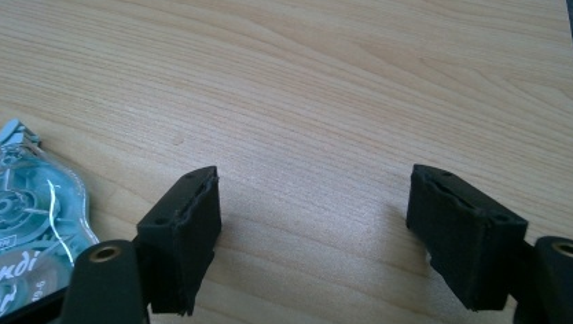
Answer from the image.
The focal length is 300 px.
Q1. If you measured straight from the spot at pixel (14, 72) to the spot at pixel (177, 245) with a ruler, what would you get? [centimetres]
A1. 15.3 cm.

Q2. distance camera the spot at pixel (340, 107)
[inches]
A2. 5.3 in.

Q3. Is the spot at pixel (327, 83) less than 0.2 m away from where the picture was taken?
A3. Yes.

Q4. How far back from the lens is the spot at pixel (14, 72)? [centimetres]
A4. 14.7 cm.

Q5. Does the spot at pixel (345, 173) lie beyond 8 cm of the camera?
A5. Yes.

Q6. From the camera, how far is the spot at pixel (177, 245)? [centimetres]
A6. 6.2 cm.

